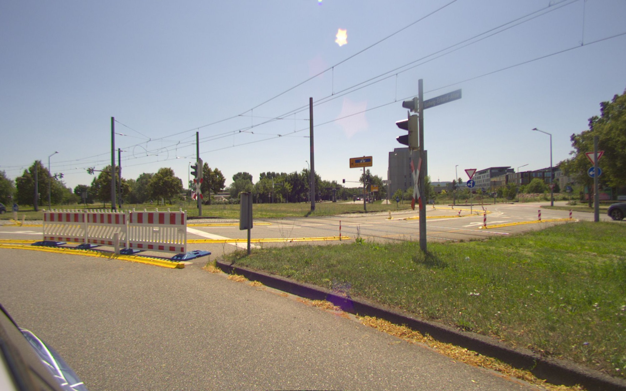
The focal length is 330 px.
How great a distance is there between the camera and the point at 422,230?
1263 centimetres

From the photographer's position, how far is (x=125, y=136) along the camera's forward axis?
99.6 ft

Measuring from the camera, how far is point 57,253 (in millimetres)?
8402

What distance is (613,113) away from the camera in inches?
1923

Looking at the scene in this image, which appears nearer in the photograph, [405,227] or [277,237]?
[277,237]

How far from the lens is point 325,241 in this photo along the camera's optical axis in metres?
9.61

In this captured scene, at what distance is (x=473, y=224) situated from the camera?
1509cm

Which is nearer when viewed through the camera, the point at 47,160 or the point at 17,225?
the point at 17,225

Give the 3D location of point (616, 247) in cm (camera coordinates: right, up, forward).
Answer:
(794, -132, 836)

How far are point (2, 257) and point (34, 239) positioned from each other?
12.7 ft

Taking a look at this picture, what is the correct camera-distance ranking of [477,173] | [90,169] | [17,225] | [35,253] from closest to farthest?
[35,253]
[17,225]
[477,173]
[90,169]

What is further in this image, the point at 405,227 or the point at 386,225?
the point at 386,225

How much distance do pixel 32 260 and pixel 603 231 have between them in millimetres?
16263

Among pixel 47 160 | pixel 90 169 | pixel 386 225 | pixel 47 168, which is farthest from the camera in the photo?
pixel 47 160

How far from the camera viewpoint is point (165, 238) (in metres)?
11.0

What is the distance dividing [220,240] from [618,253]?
400 inches

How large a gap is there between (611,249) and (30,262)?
44.9 feet

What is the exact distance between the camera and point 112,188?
66.3 m

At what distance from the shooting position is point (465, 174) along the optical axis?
76.8 feet

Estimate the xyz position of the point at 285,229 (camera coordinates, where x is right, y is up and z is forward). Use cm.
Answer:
(-92, -138, 1308)

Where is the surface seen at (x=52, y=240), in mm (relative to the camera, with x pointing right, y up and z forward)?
(-8085, -1417, 10306)

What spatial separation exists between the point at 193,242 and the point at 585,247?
33.6 feet

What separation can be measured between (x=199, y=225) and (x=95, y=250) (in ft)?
12.7
